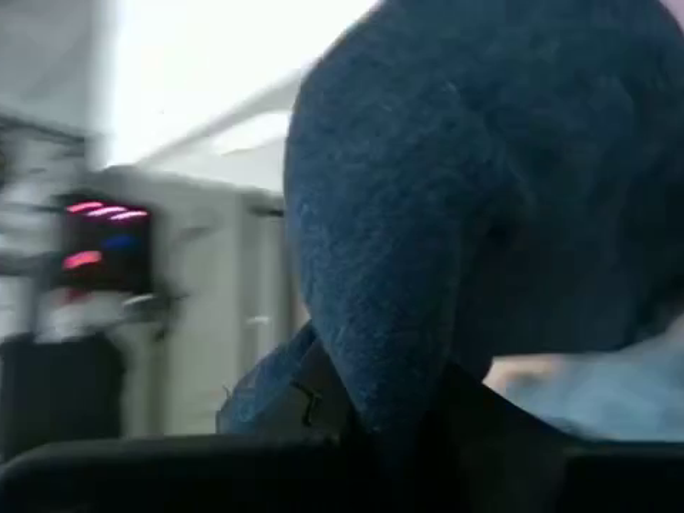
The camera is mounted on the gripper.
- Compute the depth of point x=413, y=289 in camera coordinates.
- It's roughly 7 centimetres from the lens.
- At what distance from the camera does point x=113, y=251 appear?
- About 221 centimetres from the camera.
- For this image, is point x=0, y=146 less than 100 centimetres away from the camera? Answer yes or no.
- no
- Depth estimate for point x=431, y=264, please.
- Estimated at 7 centimetres.
